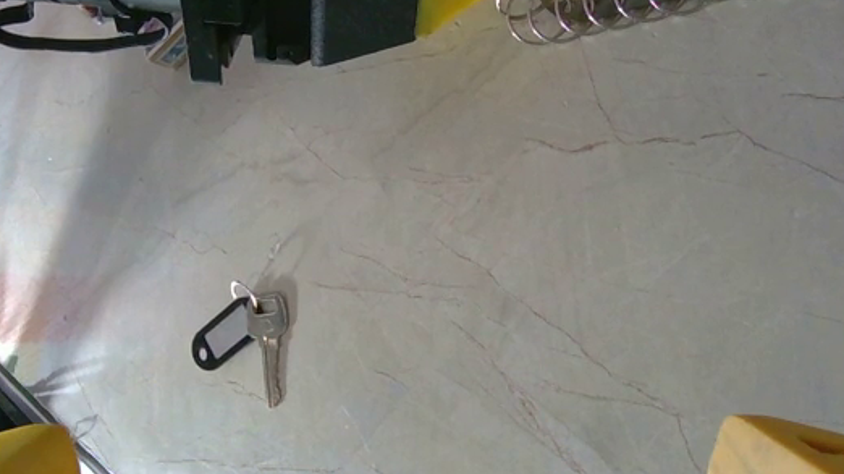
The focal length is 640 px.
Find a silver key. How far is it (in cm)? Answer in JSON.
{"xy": [265, 319], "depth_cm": 30.6}
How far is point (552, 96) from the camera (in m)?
0.228
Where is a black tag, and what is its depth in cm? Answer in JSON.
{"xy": [225, 335], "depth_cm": 32.1}
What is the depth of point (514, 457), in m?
0.221
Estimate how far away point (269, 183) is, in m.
0.319
